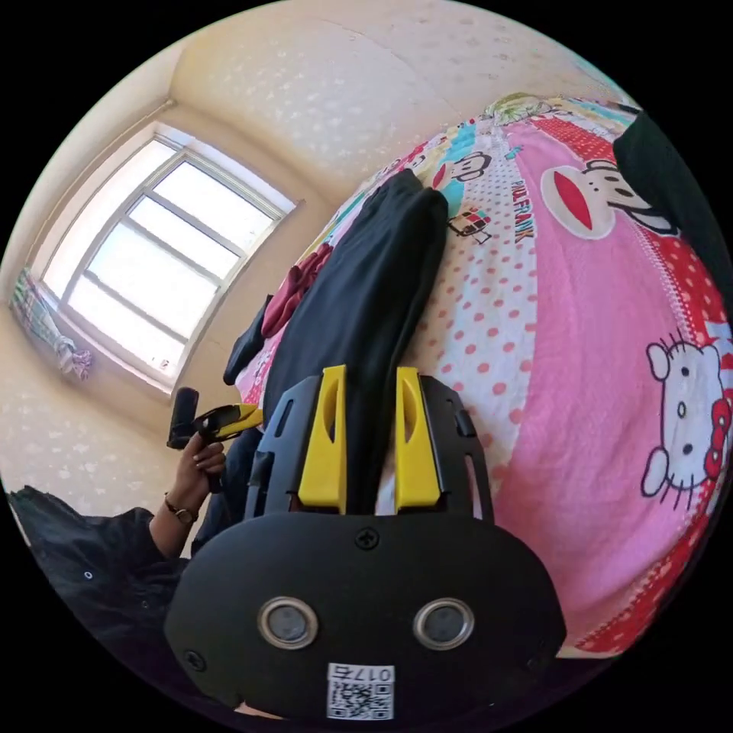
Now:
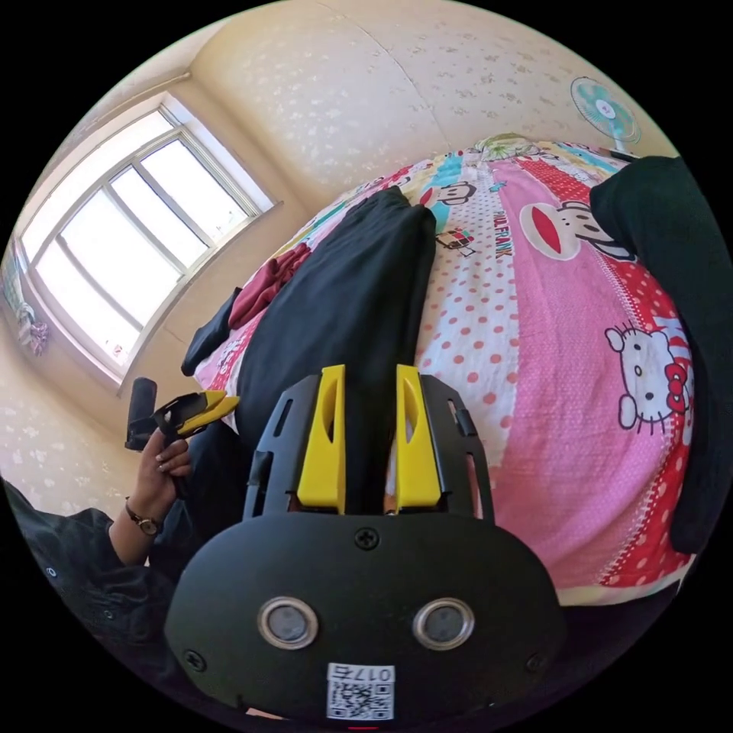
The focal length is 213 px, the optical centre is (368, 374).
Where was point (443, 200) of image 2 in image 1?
[457, 177]
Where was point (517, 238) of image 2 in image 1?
[539, 213]
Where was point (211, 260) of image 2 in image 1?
[244, 269]
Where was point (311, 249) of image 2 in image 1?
[333, 248]
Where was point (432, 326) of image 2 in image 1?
[440, 336]
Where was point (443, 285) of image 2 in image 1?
[455, 284]
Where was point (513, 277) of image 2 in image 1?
[535, 267]
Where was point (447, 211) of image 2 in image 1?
[462, 188]
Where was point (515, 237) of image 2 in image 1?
[537, 213]
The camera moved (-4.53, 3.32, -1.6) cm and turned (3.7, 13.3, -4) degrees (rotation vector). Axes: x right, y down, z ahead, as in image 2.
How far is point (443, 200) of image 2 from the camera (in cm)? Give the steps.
In image 1: (457, 177)
Lens distortion: too large to triangulate
Estimated depth ≈ 40.8 cm
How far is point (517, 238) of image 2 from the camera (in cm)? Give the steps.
In image 1: (539, 213)
Lens distortion: too large to triangulate
Estimated depth ≈ 21.9 cm
